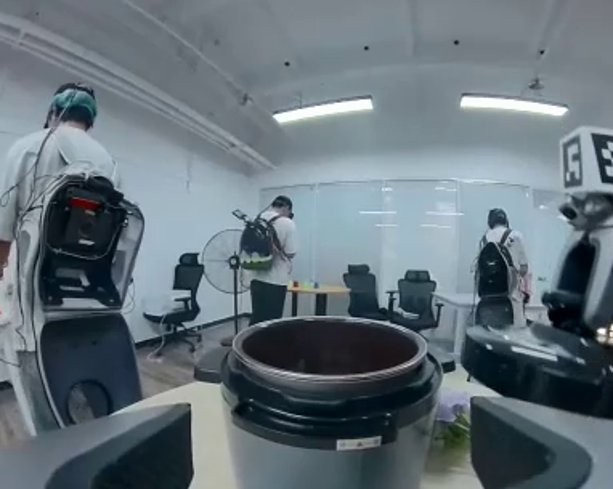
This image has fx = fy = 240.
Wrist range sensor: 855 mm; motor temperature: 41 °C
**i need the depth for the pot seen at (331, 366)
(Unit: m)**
Approx. 0.33 m

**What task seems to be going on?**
Handling an open cooker

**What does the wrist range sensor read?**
The wrist range sensor reads 855 mm.

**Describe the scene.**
A room with white walls and glass panels holds several people wearing backpack-like gear, along with office chairs, tables and a large fan. In the foreground, an open cooker with a dark inside sits on a light table between two dark gripper jaws. Part of a dark device with a black-and-white marker on it is at the right.

